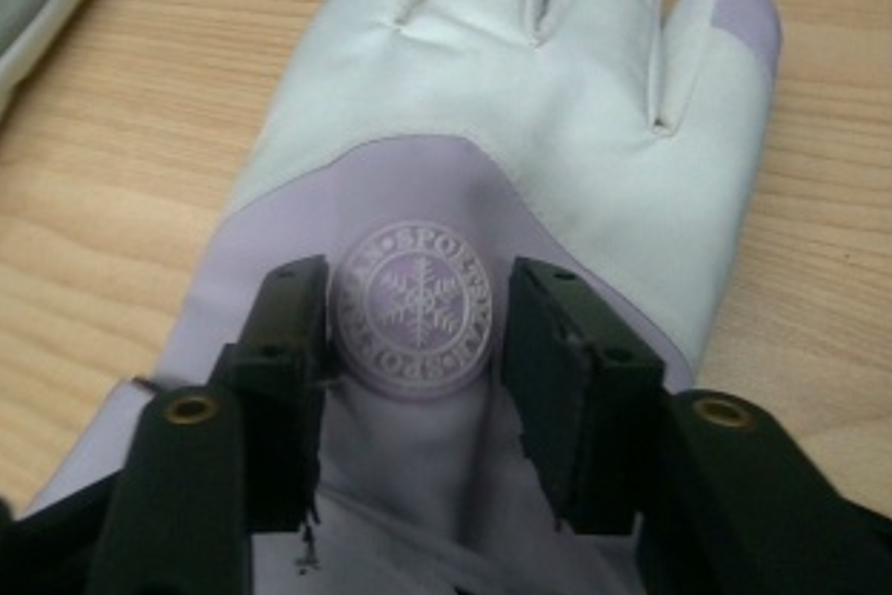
[request] At what distance from the camera does the white glove located at column 533, row 135 appear? Give it in centimetres. No need to be exact. Say it as you would aloud.
[reply] Thirteen centimetres.
[request] Depth reading at the round embossed badge? Give it in centimetres. No need to be exact. Say it as you would aloud.
[reply] Ten centimetres.
